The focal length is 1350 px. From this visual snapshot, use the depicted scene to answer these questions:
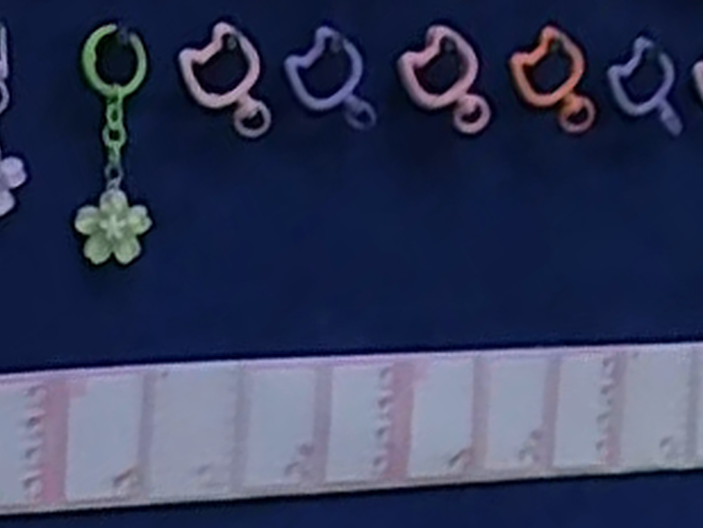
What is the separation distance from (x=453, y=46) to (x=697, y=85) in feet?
0.358

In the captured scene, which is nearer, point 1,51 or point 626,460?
point 1,51

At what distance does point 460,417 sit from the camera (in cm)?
50.9

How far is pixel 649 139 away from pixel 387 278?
0.120 metres

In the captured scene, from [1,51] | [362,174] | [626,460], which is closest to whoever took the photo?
[1,51]

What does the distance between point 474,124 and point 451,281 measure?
2.33 inches

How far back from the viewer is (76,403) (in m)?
0.444

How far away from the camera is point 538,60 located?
49.8 cm

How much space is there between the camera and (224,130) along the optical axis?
0.465 m

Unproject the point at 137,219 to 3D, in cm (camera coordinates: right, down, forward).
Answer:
(-7.2, -1.5, 45.1)

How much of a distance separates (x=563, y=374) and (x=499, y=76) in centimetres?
11.7

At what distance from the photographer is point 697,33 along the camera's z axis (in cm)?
53.1

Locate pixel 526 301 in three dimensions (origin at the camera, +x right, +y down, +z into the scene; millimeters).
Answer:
(67, 15, 523)

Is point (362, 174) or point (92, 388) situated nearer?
point (92, 388)

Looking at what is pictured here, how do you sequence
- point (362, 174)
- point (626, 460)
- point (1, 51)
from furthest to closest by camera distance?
1. point (626, 460)
2. point (362, 174)
3. point (1, 51)

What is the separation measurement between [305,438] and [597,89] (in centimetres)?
16.9

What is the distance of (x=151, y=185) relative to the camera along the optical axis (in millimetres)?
455

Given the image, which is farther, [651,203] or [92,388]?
[651,203]

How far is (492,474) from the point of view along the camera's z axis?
0.521m

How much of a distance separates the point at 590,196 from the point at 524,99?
52 mm

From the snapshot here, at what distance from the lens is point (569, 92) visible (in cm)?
50.9

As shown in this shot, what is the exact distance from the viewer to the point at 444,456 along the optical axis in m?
0.508

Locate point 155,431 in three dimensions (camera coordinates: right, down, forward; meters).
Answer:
(-0.068, 0.058, 0.461)
